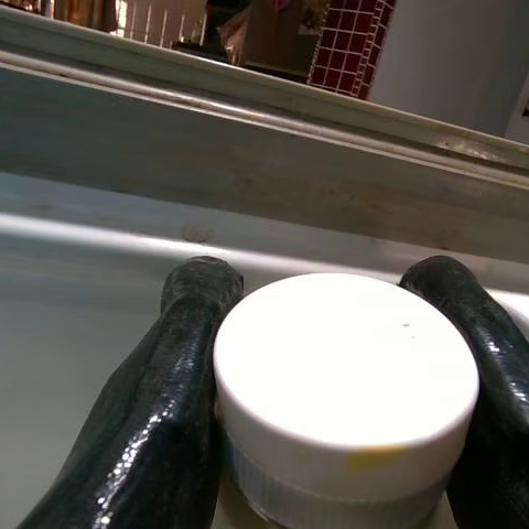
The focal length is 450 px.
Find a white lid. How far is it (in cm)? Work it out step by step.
Position in the image: (344, 381)
Endpoints: (217, 377), (476, 395)
Size in the image = √((476 - 217)² + (395 - 377)²) = 260 px
Actual size ≈ 3.5 cm
Depth = focal length × actual size / size in the image = 450 × 3.5 / 260 = 6.1 cm
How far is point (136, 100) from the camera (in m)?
0.106
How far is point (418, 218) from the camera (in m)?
0.132
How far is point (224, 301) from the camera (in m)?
0.080
